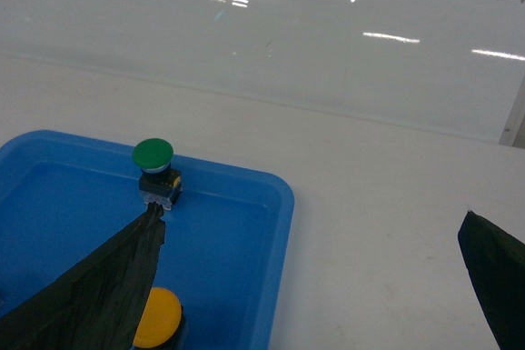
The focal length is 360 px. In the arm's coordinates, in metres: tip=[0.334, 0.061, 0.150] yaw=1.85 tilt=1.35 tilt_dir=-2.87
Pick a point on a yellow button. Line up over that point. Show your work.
Yellow button: at (156, 317)
Where the gripper would land: below the picture
Gap right in the picture ≈ -0.079 m
Gap up in the picture ≈ 0.035 m
Picture right, in the arm's axes = (cos(yaw), sin(yaw)) = (cos(1.85), sin(1.85)) = (-0.276, 0.961)
Picture up, in the arm's axes = (-sin(yaw), cos(yaw)) = (-0.961, -0.276)
Move = gap right * picture right + gap up * picture up = -0.079 * (-0.276, 0.961) + 0.035 * (-0.961, -0.276) = (-0.012, -0.086) m
Target = tip + move = (0.334, 0.061) + (-0.012, -0.086) = (0.322, -0.025) m
Distance to move = sqrt((-0.012)^2 + (-0.086)^2) = 0.087 m
Lined up to begin with (within 0.02 m)? 0.087 >= 0.02, so no
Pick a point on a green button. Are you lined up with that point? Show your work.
Green button: at (154, 169)
Where the gripper would land: below the picture
Gap right in the picture ≈ -0.115 m
Gap up in the picture ≈ 0.165 m
Picture right, in the arm's axes = (cos(yaw), sin(yaw)) = (cos(1.85), sin(1.85)) = (-0.276, 0.961)
Picture up, in the arm's axes = (-sin(yaw), cos(yaw)) = (-0.961, -0.276)
Move = gap right * picture right + gap up * picture up = -0.115 * (-0.276, 0.961) + 0.165 * (-0.961, -0.276) = (-0.127, -0.156) m
Target = tip + move = (0.334, 0.061) + (-0.127, -0.156) = (0.207, -0.095) m
Distance to move = sqrt((-0.127)^2 + (-0.156)^2) = 0.201 m
Lined up (within 0.02 m)? 0.201 >= 0.02, so no
